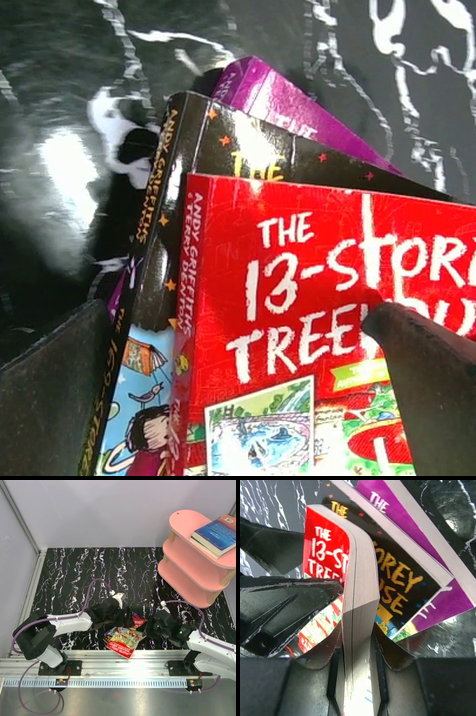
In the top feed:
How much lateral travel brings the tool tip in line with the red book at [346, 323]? Roughly 1.2 in to the right.
